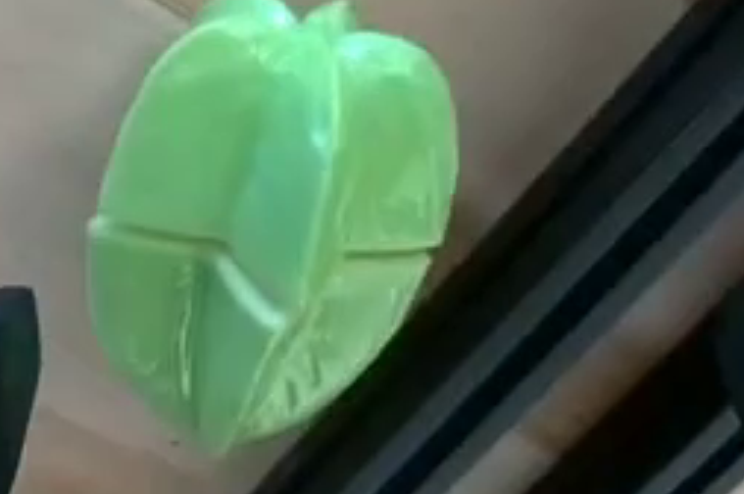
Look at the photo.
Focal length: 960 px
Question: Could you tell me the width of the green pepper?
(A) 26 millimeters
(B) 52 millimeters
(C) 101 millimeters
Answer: B

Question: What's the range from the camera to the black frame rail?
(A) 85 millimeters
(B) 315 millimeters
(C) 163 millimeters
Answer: C

